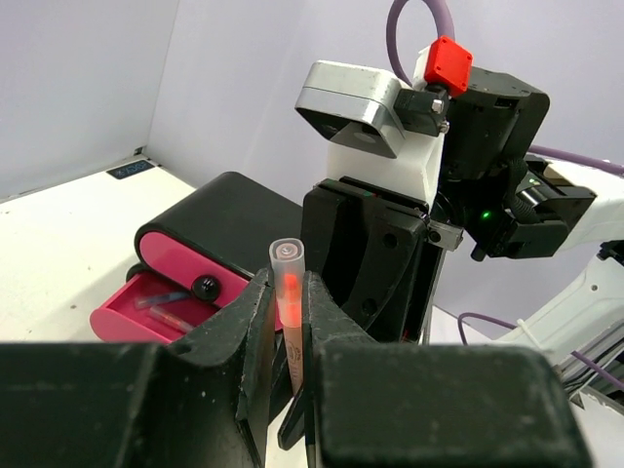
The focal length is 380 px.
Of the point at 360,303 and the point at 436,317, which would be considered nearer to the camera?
the point at 360,303

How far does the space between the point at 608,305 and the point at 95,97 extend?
829 mm

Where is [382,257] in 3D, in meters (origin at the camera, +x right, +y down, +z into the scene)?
(0.035, 0.009, 0.173)

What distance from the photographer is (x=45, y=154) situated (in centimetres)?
64.6

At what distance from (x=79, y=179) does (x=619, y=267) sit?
816 mm

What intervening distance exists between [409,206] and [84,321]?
1.499 ft

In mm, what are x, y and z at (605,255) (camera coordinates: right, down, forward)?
(340, 20, 427)

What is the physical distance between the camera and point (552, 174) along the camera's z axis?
0.29 m

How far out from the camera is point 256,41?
725mm

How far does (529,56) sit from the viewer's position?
597 millimetres

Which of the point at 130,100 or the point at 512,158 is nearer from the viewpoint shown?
the point at 512,158

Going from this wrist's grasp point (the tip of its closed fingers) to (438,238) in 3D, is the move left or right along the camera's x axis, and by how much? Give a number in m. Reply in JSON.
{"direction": "right", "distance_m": 0.068}

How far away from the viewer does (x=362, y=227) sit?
192 millimetres

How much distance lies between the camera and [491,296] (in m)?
0.80

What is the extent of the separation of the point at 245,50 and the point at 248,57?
0.01m

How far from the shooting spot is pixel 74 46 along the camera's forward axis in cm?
59.2

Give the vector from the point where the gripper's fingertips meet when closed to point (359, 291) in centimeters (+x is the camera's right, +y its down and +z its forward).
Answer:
(3.1, 0.8, 3.2)

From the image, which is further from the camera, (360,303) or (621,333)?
(621,333)

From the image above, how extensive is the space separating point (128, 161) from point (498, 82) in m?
0.79

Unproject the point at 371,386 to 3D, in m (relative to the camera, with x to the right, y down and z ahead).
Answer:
(0.006, 0.013, 0.032)

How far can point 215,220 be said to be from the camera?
0.44m

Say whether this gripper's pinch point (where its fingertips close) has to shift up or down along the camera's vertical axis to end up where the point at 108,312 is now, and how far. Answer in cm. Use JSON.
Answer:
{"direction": "down", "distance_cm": 5.7}

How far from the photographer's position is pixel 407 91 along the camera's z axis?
5.94 inches

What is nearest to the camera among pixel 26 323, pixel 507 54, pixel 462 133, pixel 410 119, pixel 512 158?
pixel 410 119

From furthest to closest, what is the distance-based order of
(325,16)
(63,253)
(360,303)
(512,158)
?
(325,16) > (63,253) > (512,158) > (360,303)

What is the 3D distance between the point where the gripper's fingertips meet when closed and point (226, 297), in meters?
0.28

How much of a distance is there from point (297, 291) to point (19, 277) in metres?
0.50
